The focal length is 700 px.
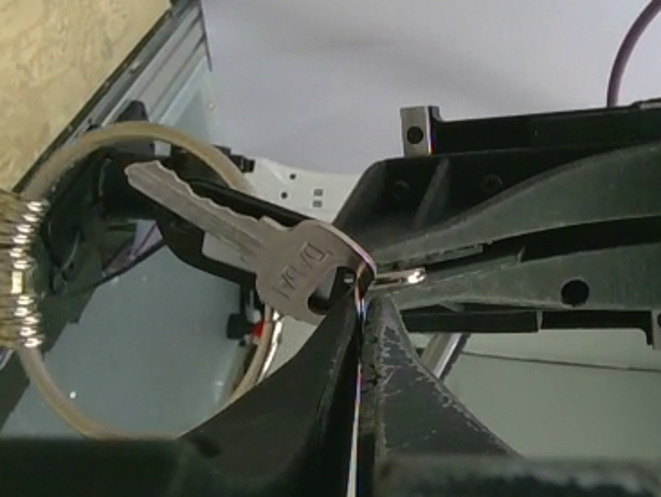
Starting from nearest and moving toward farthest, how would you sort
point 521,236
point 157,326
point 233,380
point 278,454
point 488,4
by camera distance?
point 278,454
point 521,236
point 488,4
point 157,326
point 233,380

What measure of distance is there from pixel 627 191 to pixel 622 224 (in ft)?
0.03

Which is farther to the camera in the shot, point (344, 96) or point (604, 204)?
point (344, 96)

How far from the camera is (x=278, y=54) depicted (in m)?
0.89

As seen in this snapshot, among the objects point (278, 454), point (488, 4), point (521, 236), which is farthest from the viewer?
point (488, 4)

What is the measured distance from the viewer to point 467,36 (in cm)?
81.3

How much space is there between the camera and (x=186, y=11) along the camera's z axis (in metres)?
0.83

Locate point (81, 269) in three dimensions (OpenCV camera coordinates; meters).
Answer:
(-0.223, 0.017, 0.661)

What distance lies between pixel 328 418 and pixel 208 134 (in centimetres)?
89.6

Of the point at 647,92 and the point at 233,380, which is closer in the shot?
the point at 647,92

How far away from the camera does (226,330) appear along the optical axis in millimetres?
1111

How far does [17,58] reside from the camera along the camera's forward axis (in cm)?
54.8

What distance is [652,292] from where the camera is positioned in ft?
0.66

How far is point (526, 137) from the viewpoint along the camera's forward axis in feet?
0.74

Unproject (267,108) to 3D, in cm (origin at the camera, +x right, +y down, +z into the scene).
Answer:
(-8.4, -19.0, 95.1)

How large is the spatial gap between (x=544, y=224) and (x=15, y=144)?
0.48m

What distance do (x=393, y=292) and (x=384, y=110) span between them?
761 mm

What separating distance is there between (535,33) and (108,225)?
1.692 feet

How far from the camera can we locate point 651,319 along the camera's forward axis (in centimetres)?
21.3

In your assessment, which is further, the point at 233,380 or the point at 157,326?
the point at 233,380

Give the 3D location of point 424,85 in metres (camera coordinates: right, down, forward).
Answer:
(0.119, -0.208, 0.874)

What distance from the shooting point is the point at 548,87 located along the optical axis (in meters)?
0.84

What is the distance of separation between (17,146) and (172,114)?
280mm
